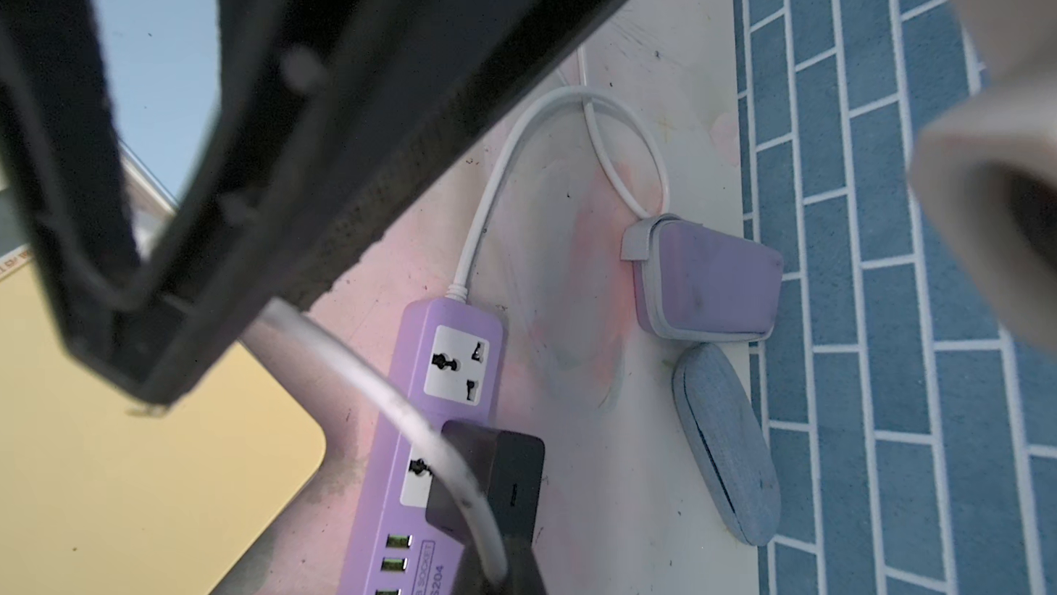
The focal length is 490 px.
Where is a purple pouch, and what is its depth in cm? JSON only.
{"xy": [706, 277], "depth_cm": 37.6}
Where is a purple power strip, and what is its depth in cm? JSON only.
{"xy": [445, 364], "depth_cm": 26.2}
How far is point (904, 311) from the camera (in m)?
0.38
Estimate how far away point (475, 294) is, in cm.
31.2
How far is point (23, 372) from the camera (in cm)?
16.9
